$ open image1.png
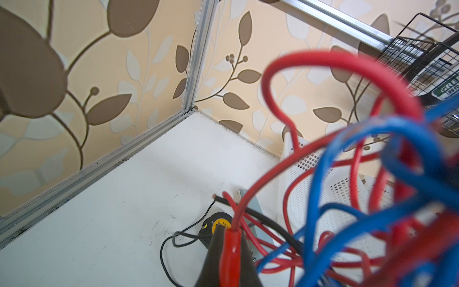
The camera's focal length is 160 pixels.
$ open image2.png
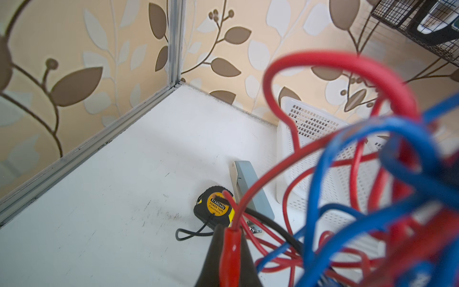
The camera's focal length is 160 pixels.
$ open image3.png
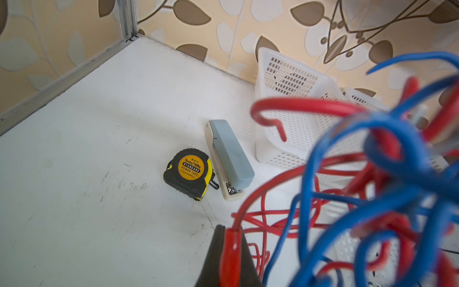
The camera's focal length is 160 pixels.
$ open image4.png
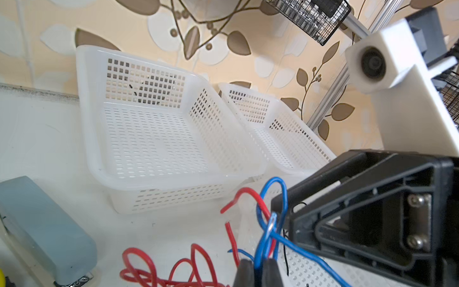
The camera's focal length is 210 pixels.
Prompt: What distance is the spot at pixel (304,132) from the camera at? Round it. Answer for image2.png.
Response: 22in.

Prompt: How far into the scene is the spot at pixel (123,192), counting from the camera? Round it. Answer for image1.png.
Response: 13in.

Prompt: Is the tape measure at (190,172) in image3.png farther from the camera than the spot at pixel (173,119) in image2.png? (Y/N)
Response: N.

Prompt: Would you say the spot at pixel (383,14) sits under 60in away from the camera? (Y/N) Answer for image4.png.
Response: Y.

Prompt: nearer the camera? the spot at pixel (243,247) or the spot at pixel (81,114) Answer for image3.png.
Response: The spot at pixel (243,247).

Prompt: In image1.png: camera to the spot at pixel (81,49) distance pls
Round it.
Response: 10in.

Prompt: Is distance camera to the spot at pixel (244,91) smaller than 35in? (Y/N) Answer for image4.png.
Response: Y.

